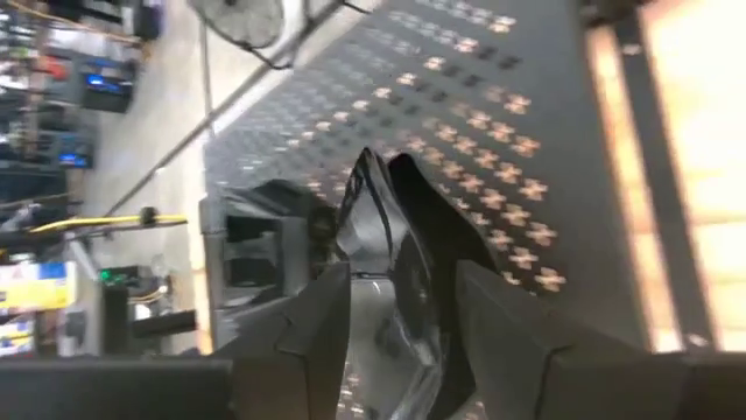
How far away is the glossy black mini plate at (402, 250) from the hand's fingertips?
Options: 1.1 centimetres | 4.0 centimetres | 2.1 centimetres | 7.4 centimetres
2.1 centimetres
